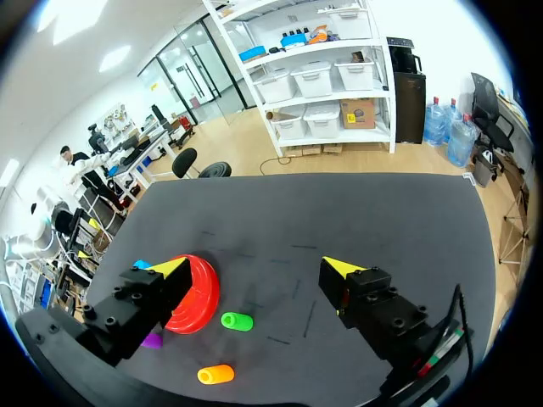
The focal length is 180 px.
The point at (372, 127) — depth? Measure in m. around 1.256 metres
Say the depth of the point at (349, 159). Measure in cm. around 140.2 centimetres
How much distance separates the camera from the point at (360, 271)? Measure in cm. around 7.6 centimetres
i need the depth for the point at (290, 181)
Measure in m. around 0.408 metres
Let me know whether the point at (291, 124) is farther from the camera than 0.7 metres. yes
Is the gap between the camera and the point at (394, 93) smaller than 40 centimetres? no
